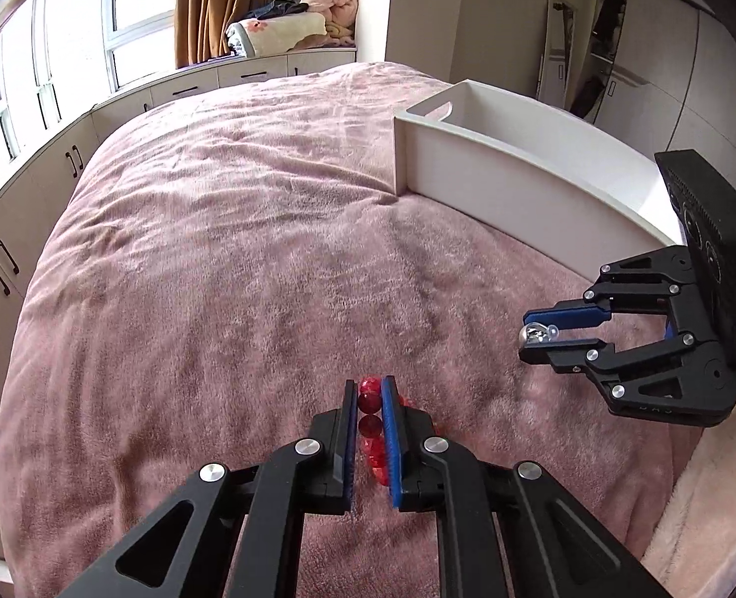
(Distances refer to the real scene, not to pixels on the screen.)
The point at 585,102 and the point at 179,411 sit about two hundred ninety-two centimetres from each other.
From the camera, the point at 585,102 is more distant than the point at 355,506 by one hundred forty-eight centimetres.
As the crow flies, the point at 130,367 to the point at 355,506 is seventeen centimetres.
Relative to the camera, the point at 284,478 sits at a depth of six centimetres.
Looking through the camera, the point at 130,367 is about sixteen centimetres away.
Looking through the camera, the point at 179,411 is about fifteen centimetres away.
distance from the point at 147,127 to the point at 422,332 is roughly sixty-three centimetres
